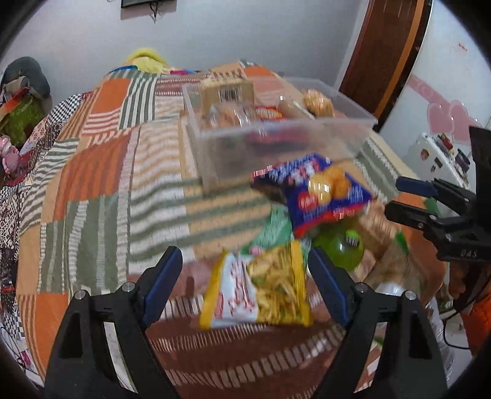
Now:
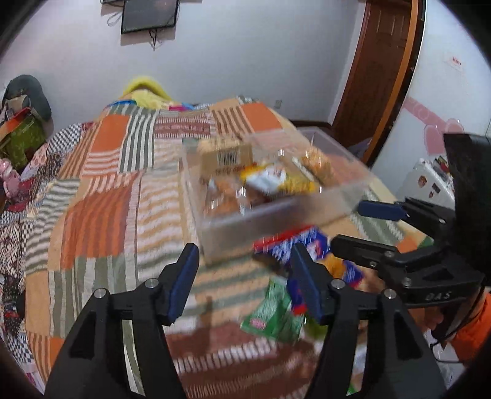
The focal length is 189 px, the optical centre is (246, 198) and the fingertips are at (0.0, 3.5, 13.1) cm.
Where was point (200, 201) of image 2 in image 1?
[200, 124]
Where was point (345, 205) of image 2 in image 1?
[347, 150]
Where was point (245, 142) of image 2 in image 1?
[247, 81]
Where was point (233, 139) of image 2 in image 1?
[235, 78]
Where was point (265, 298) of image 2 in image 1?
[266, 224]
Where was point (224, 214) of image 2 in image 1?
[224, 127]
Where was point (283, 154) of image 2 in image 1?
[284, 99]
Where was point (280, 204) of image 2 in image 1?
[280, 122]
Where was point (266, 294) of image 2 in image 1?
[268, 221]
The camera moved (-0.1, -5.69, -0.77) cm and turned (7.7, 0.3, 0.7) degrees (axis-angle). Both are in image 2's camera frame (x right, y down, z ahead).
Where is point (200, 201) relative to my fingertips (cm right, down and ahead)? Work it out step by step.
In image 1: (200, 124)
Lens distortion: too large to triangulate
Depth by eye ≈ 18.9 cm
Right of the camera = (x − centre x) × depth / focal length = (200 − 246) × 18.9 / 189 = -4.6 cm
Down from the camera = (y − centre y) × depth / focal length = (201 − 198) × 18.9 / 189 = 0.3 cm
From the fingertips = (right, down, depth) − fingertips = (-4.6, 0.3, 18.9) − (0.0, 3.5, 13.1) = (-4.6, -3.2, 5.8) cm
Between the fingers? no
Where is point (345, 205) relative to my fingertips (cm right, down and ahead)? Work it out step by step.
In image 1: (347, 150)
Lens distortion: too large to triangulate
Depth by eye ≈ 25.8 cm
Right of the camera ≈ 15.0 cm
Down from the camera ≈ 1.1 cm
From the fingertips = (right, down, depth) − fingertips = (15.0, 1.1, 25.8) − (0.0, 3.5, 13.1) = (15.0, -2.4, 12.7) cm
Between the fingers? no
